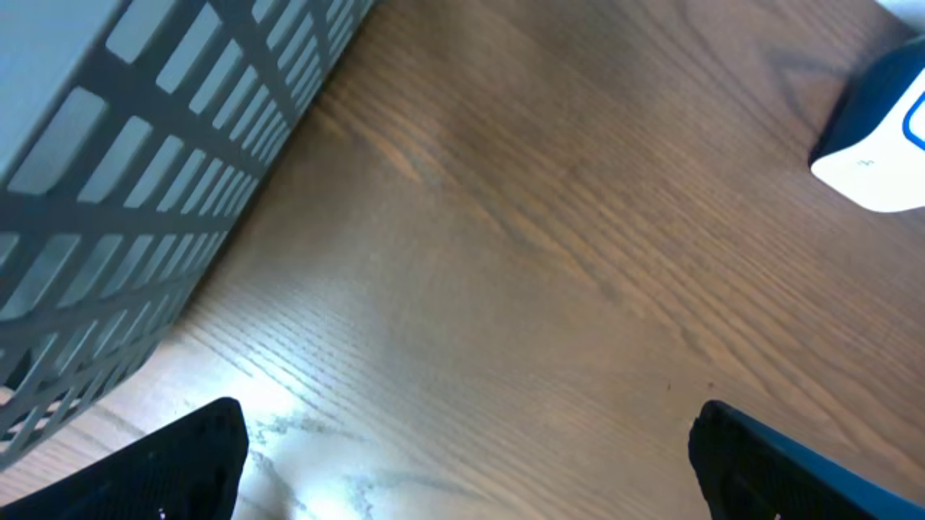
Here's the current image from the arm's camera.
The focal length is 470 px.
Q1. How far forward of the tool tip is the grey slatted basket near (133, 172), along the tool axis? In m, please. Digits only.
A1. 0.068

Q2. What's the sideways correction so the jaws line up with the grey slatted basket? In m, please. Digits only. Count right as positive.
A2. -0.101

Q3. What is the up/down distance the TCP must travel in the tool frame to align with the grey slatted basket? In m, please. Digits only. Positive means up.
A3. +0.034

